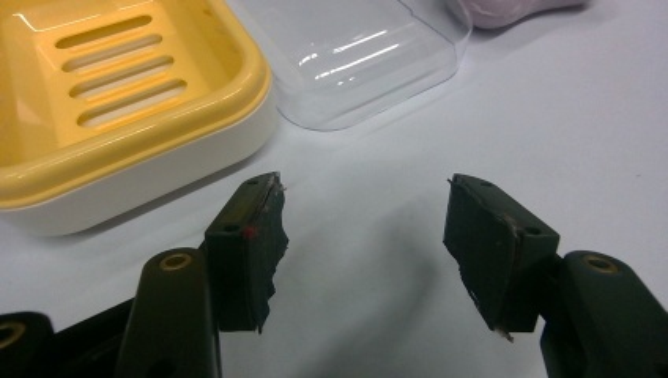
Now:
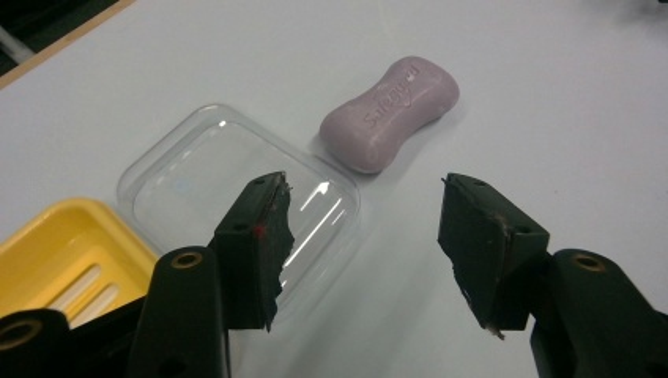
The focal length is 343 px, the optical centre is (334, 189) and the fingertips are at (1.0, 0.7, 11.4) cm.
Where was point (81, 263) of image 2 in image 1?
[128, 10]
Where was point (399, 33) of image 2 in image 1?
out of view
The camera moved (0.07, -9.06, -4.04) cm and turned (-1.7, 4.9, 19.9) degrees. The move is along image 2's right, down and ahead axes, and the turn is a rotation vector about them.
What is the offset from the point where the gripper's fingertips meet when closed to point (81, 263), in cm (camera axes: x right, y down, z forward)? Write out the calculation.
Same point in image 1: (128, 10)
Lens distortion: small
Corrected for the turn = (128, 10) rotated by (1.7, -4.9, -19.9) degrees = (27, 78)
Shift in y = 78 - 263 = -185 px
Pixels from centre = 78 - 189 = -111 px
Depth = (focal length * move down - pixels from centre * move ahead) / shift = (343 * (-9.06) - (-111) * (-4.04)) / (-185) = (-3107.58 - 448.44) / (-185) = -3556.02 / (-185) = 19.2 cm
Right of the camera = (x - centre x) * depth / focal length = (81 - 334) * 19.2 / 343 = -14.2 cm
Down from the camera = (y - centre y) * depth / focal length = (263 - 189) * 19.2 / 343 = 4.1 cm
Offset = (right, down, depth) - fingertips = (-14.2, 4.1, 19.2) - (1.0, 0.7, 11.4) = (-15.2, 3.4, 7.8) cm
Would closing now pinch that exact spot? no
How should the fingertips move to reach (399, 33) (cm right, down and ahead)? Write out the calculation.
Same point in image 1: out of view, so can't triangulate
Estimated depth ≈ 27.8 cm
Right of the camera = (x - centre x) * depth / focal length = (399 - 334) * 27.8 / 343 = 5.3 cm
Down from the camera = (y - centre y) * depth / focal length = (33 - 189) * 27.8 / 343 = -12.6 cm
Offset = (right, down, depth) - fingertips = (5.3, -12.6, 27.8) - (1.0, 0.7, 11.4) = (4.3, -13.3, 16.4) cm
Would closing now pinch that exact spot? no
